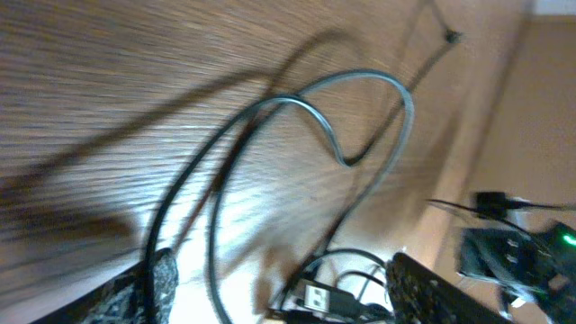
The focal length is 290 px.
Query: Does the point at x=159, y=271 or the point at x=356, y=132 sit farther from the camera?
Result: point at x=356, y=132
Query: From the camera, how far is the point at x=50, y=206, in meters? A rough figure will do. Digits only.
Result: 0.07
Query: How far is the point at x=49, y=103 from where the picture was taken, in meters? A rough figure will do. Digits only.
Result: 0.07
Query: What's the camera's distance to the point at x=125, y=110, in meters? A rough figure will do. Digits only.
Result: 0.08
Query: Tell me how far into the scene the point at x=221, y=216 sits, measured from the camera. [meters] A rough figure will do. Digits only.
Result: 0.12
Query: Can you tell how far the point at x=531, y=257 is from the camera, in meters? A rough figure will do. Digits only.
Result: 0.36
